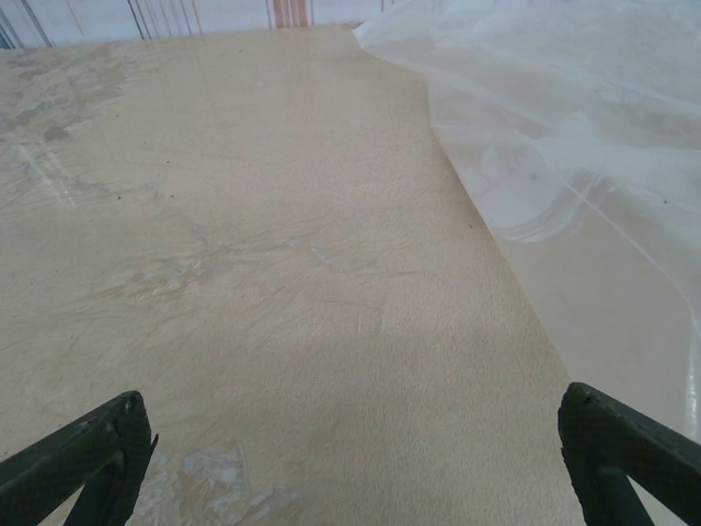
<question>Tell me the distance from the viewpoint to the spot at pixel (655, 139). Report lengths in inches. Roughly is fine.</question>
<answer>10</answer>
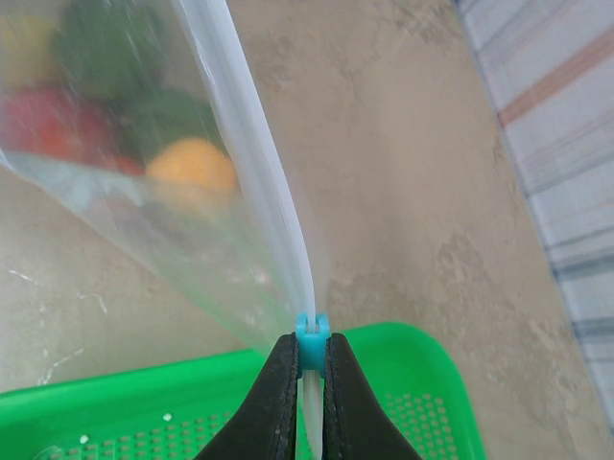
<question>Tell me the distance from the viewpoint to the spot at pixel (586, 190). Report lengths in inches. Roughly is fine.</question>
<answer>20</answer>
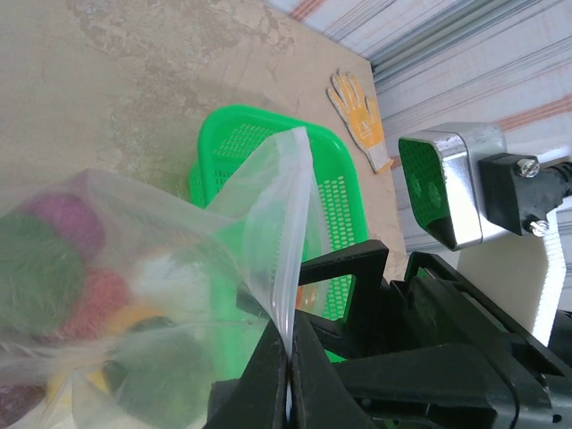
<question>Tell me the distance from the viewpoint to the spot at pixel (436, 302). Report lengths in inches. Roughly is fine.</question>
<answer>5</answer>
